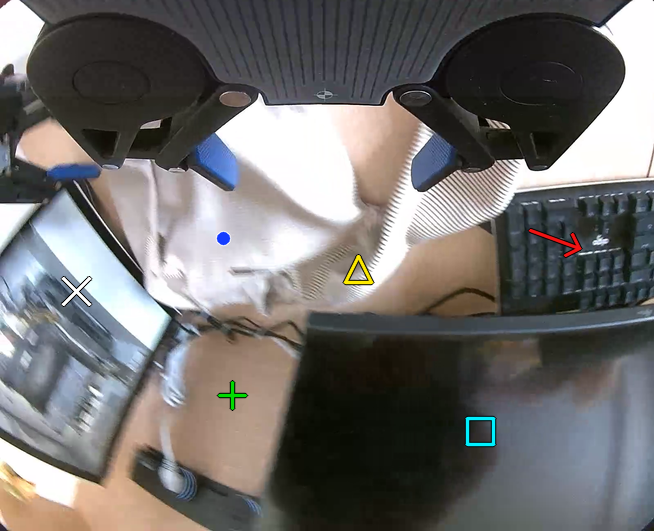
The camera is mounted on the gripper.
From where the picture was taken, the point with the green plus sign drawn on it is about 47.2 centimeters away.
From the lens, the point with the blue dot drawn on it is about 31.1 centimeters away.
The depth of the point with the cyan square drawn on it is 18.6 centimeters.
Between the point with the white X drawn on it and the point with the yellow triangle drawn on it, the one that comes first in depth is the point with the yellow triangle drawn on it.
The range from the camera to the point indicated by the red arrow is 21.3 centimeters.
